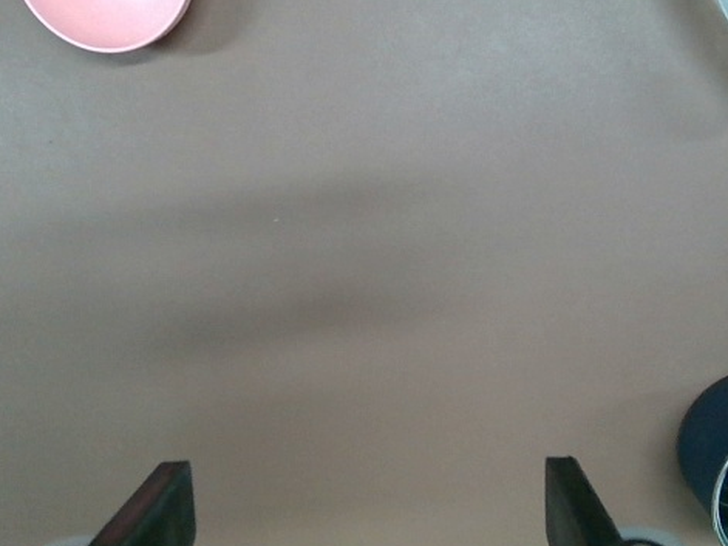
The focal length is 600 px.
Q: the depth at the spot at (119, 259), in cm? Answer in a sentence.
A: Seen from the camera, the spot at (119, 259) lies at a depth of 57.1 centimeters.
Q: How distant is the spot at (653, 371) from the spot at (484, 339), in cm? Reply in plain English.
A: Straight-line distance, the spot at (484, 339) to the spot at (653, 371): 16.5 centimeters.
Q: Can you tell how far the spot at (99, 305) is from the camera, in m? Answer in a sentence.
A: The spot at (99, 305) sits 0.585 meters from the camera.
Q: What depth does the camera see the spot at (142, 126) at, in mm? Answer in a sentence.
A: Relative to the camera, the spot at (142, 126) sits at a depth of 534 millimeters.
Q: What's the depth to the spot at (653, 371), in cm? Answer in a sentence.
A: The distance from the camera to the spot at (653, 371) is 55.1 centimeters.
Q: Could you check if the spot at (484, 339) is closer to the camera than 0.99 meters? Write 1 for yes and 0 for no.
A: 1
